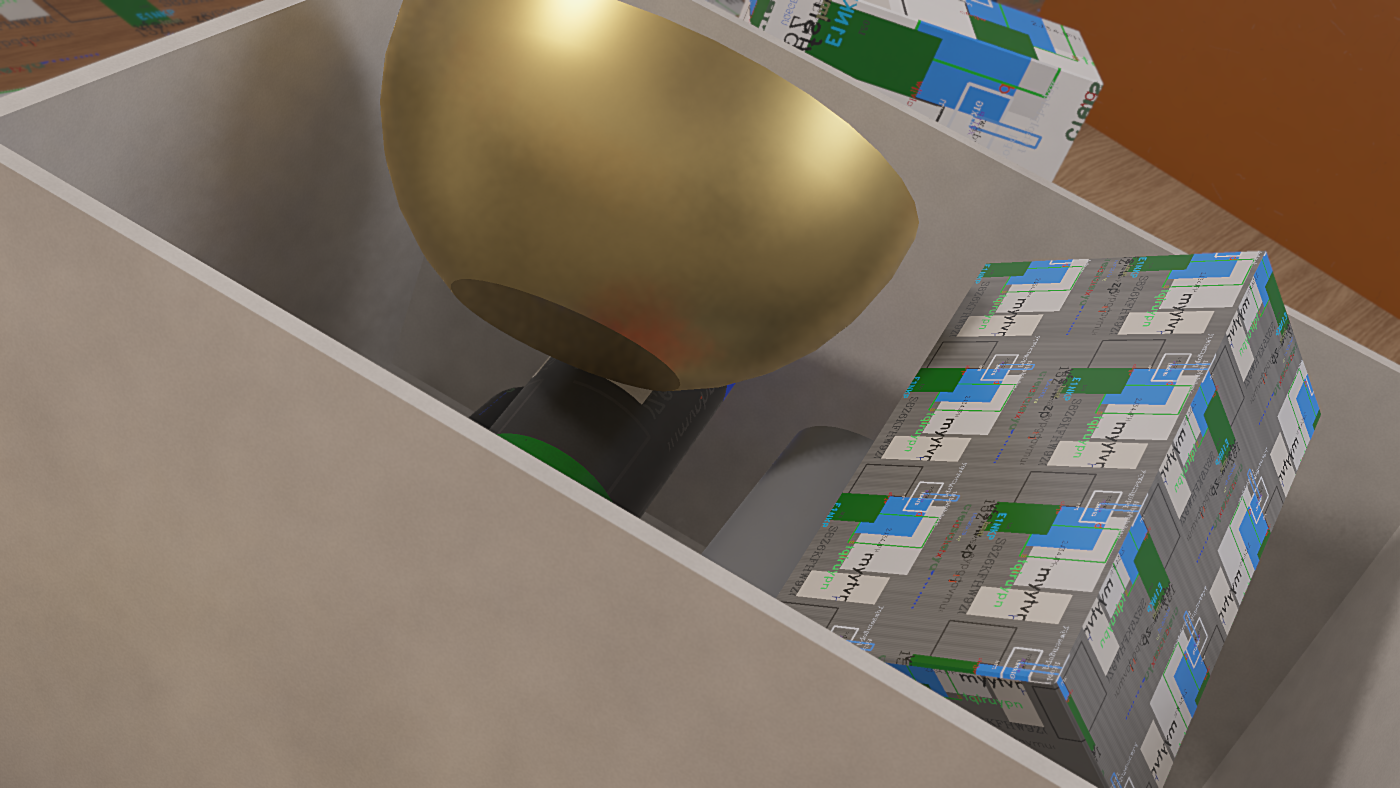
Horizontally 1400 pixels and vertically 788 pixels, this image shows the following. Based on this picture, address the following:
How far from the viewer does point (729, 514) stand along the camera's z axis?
740 mm

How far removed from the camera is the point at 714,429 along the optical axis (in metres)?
0.725

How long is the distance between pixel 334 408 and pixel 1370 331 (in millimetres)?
964

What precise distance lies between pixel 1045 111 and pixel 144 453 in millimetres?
484

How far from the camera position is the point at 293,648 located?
0.446 meters

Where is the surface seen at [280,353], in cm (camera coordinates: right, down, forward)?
(-9.8, -0.9, 40.6)

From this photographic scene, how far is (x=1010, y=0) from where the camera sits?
144.39 inches

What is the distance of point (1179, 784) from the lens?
2.318ft

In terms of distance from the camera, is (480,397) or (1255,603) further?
(480,397)

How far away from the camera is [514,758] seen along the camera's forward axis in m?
0.431

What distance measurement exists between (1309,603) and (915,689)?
0.327 metres

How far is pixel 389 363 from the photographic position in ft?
2.549

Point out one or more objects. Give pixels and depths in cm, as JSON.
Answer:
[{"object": "box", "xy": [1074, 501], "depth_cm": 46.4}]

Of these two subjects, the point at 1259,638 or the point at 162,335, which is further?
the point at 1259,638

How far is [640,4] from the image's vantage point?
0.659m

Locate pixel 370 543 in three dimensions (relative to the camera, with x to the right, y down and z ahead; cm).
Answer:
(-7.9, 3.6, 42.0)

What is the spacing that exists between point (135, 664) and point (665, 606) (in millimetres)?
168

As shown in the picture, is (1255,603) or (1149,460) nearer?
(1149,460)
